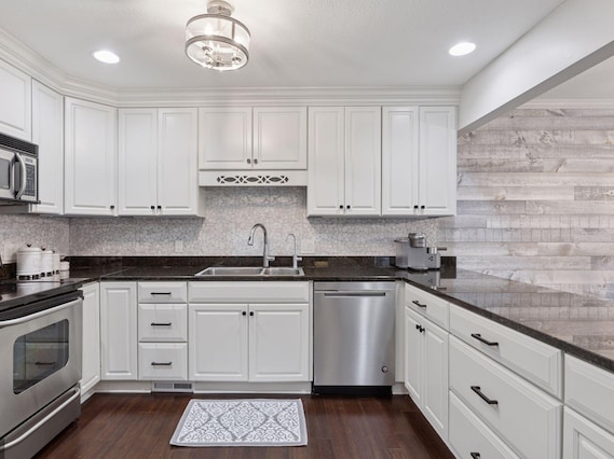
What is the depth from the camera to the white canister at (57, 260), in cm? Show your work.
Edges: (56, 250), (57, 273)
True span parallel to the image plane ~ 17.8 cm
Span in the image = sqrt((57 - 56)**2 + (273 - 250)**2) = 23 px
Focal length ~ 350 px
Depth = focal length * true span / span in the image = 350 * 17.8 / 23 = 270.9 cm
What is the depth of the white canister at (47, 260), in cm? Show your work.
Edges: (47, 249), (46, 276)
True span parallel to the image plane ~ 20.4 cm
Span in the image = sqrt((47 - 46)**2 + (276 - 249)**2) = 27 px
Depth = focal length * true span / span in the image = 350 * 20.4 / 27 = 264.4 cm
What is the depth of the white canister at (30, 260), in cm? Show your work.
Edges: (29, 245), (29, 279)
True span parallel to the image plane ~ 24.4 cm
Span in the image = 279 - 245 = 34 px
Depth = focal length * true span / span in the image = 350 * 24.4 / 34 = 251.2 cm
